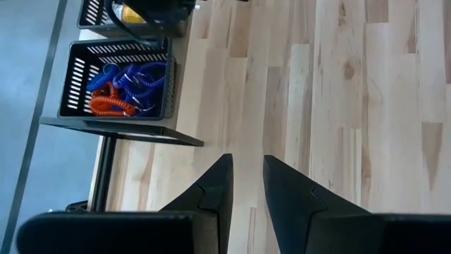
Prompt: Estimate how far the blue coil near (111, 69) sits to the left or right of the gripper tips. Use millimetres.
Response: That's 181 mm left.

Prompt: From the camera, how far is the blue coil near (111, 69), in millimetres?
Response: It's about 334 mm away.

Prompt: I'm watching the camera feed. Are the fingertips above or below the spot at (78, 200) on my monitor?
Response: The fingertips appear above the spot at (78, 200) in the frame.

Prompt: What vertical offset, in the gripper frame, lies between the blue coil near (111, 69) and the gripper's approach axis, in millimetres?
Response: About 24 mm up.

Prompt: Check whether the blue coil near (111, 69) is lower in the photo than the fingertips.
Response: No.

